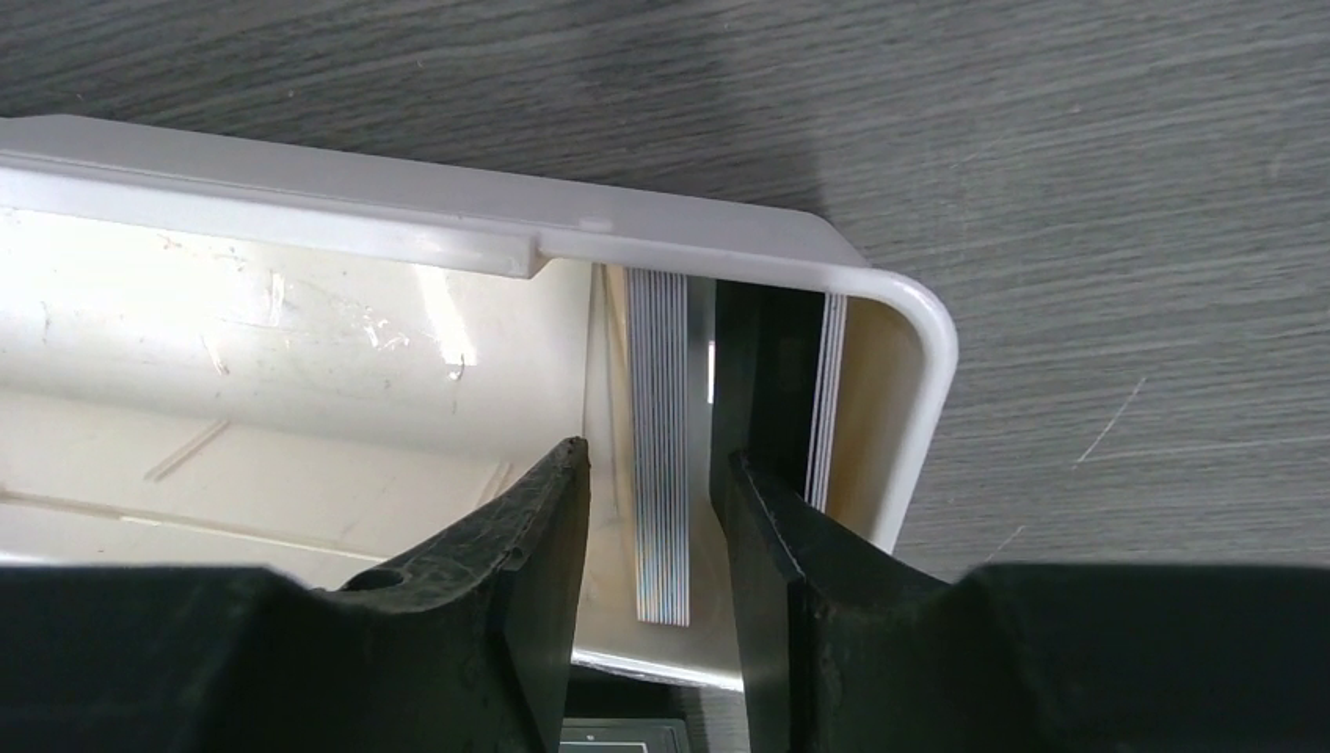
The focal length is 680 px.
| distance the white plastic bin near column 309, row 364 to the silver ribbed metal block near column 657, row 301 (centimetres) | 12.0 |
